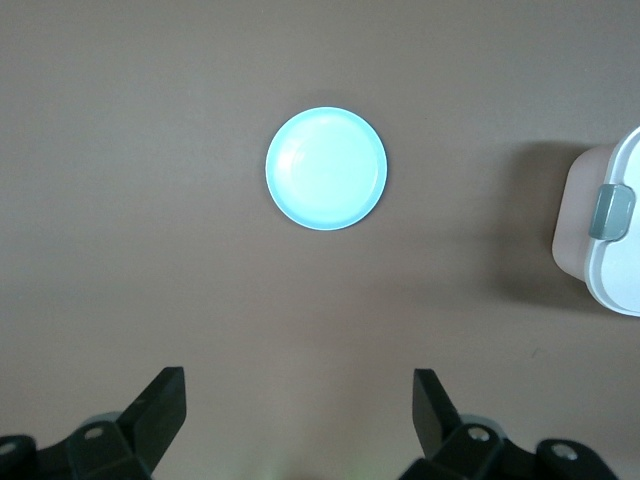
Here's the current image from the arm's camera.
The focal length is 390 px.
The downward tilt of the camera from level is 81°.
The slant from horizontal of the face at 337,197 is 3°.
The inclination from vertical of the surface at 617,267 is 89°.
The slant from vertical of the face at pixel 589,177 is 10°.
